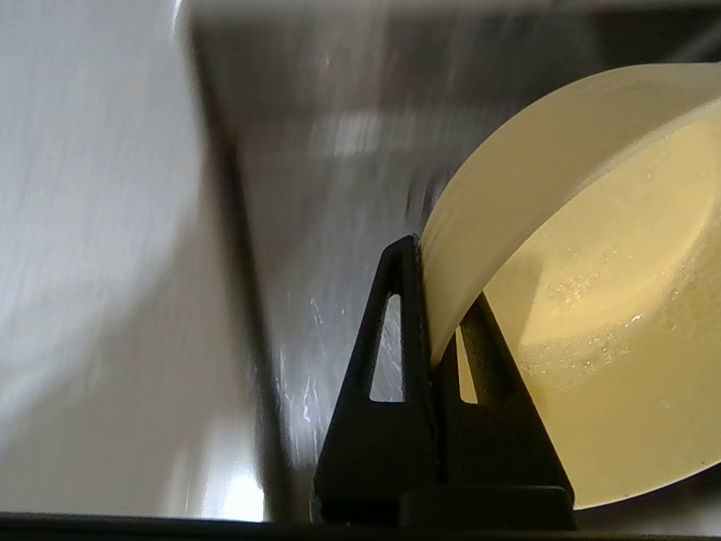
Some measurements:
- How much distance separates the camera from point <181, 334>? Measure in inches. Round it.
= 12
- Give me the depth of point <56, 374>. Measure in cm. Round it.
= 27
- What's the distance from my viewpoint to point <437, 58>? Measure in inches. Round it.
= 16
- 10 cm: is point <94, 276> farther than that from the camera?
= yes
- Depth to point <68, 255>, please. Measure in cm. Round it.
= 29
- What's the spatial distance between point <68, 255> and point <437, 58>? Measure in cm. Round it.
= 32
